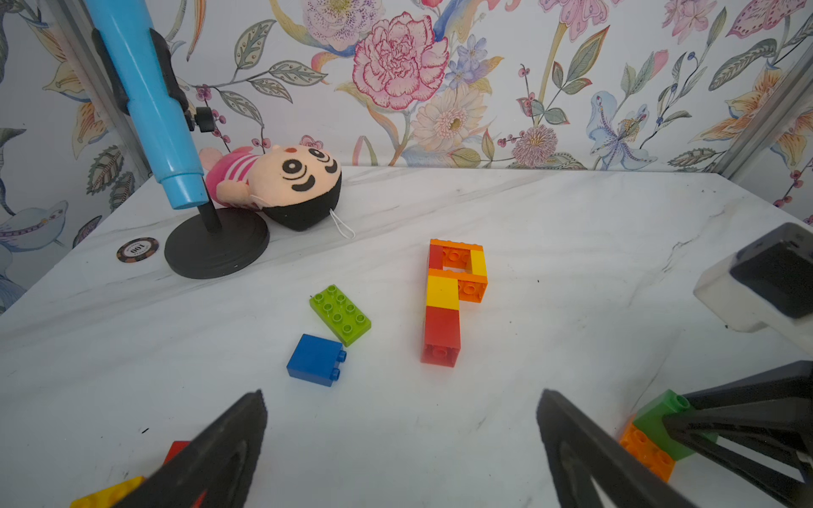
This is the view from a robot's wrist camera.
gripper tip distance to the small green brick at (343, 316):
0.196 meters
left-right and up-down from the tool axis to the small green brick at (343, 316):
Left 0.059 meters, then down 0.096 meters
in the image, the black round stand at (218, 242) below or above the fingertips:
Above
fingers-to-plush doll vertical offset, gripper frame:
Up 0.002 meters
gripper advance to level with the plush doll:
0.262 meters
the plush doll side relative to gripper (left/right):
Left
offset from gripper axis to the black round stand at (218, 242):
Left 0.217 meters, then down 0.058 meters
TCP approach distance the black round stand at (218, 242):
0.240 meters
